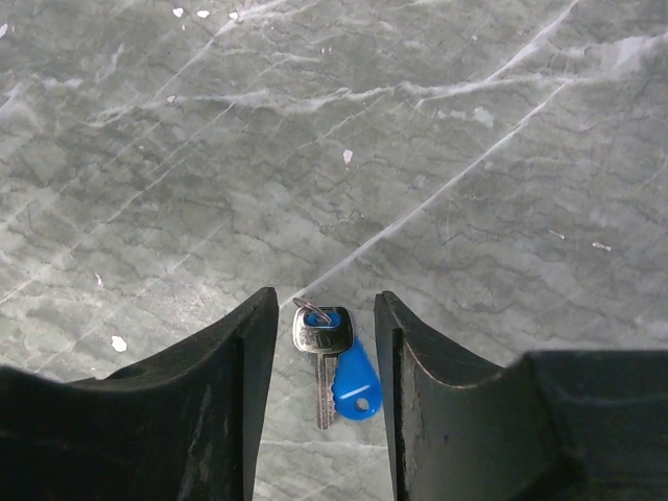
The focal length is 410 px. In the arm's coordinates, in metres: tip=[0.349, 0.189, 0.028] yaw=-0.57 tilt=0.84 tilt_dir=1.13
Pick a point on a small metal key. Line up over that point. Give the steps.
Small metal key: pixel (320, 329)
Going straight down, the gripper lands at: (341, 286)
Offset right in the image ≈ -0.008 m
Offset up in the image ≈ -0.018 m
Image right, in the arm's axes = (cos(yaw), sin(yaw)) = (cos(-0.57), sin(-0.57)) = (0.842, -0.540)
Image up, in the arm's axes = (-sin(yaw), cos(yaw)) = (0.540, 0.842)
Move = offset right · image right + offset up · image up = -0.008 · (0.842, -0.540) + (-0.018) · (0.540, 0.842) = (-0.016, -0.011) m
Goal = tip + move = (0.349, 0.189) + (-0.016, -0.011) = (0.333, 0.178) m
Distance to move = √((-0.016)² + (-0.011)²) = 0.019 m
Lined up before moving (within 0.02 m)? 0.019 < 0.02, so yes
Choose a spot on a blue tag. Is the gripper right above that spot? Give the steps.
Blue tag: pixel (356, 388)
Going straight down, the gripper lands at: (341, 286)
Offset right in the image ≈ 0.007 m
Offset up in the image ≈ -0.042 m
Image right, in the arm's axes = (cos(yaw), sin(yaw)) = (cos(-0.57), sin(-0.57)) = (0.842, -0.540)
Image up, in the arm's axes = (-sin(yaw), cos(yaw)) = (0.540, 0.842)
Move = offset right · image right + offset up · image up = 0.007 · (0.842, -0.540) + (-0.042) · (0.540, 0.842) = (-0.017, -0.039) m
Goal = tip + move = (0.349, 0.189) + (-0.017, -0.039) = (0.332, 0.150) m
Distance to move = √((-0.017)² + (-0.039)²) = 0.043 m
Lined up (within 0.02 m)? 0.043 ≥ 0.02, so no
